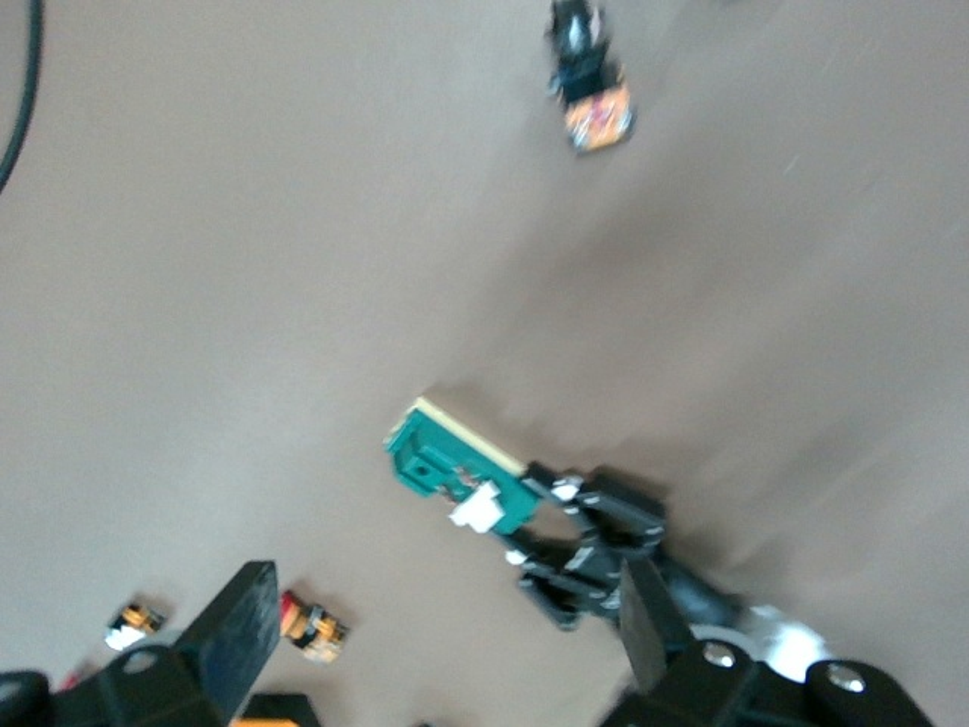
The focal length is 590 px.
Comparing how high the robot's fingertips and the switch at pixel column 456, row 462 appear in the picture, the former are lower.
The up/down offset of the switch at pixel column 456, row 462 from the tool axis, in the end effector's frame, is 3.7 cm down.
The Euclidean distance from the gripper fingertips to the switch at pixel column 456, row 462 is 25.1 cm.
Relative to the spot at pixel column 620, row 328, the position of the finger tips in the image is lower.
